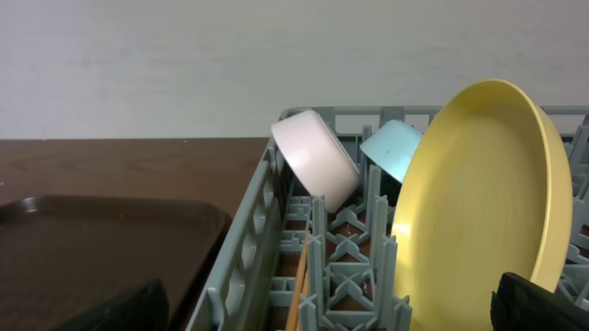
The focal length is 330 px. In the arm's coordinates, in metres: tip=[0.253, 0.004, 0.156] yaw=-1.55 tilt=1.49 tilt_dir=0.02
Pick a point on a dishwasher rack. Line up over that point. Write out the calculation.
Dishwasher rack: pixel (246, 267)
Spot straight below the gripper: below the image
Offset right in the image ≈ -0.062 m
Offset up in the image ≈ 0.116 m
Image right, in the arm's axes = (cos(yaw), sin(yaw)) = (cos(-1.55), sin(-1.55)) = (0.021, -1.000)
Image up, in the arm's axes = (-sin(yaw), cos(yaw)) = (1.000, 0.021)
Move = offset right × image right + offset up × image up = -0.062 × (0.021, -1.000) + 0.116 × (1.000, 0.021) = (0.115, 0.064) m
Target = tip + move = (0.253, 0.004) + (0.115, 0.064) = (0.368, 0.068) m
Length of the move = √(0.115² + 0.064²) = 0.132 m
Lined up already (within 0.02 m)? 0.132 ≥ 0.02, so no
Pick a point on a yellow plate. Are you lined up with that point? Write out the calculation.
Yellow plate: pixel (481, 225)
Spot straight below the gripper: below the image
Offset right in the image ≈ 0.101 m
Offset up in the image ≈ 0.112 m
Image right, in the arm's axes = (cos(yaw), sin(yaw)) = (cos(-1.55), sin(-1.55)) = (0.021, -1.000)
Image up, in the arm's axes = (-sin(yaw), cos(yaw)) = (1.000, 0.021)
Move = offset right × image right + offset up × image up = 0.101 × (0.021, -1.000) + 0.112 × (1.000, 0.021) = (0.114, -0.099) m
Target = tip + move = (0.253, 0.004) + (0.114, -0.099) = (0.367, -0.095) m
Length of the move = √(0.114² + (-0.099)²) = 0.151 m
Lined up (within 0.02 m)? 0.151 ≥ 0.02, so no
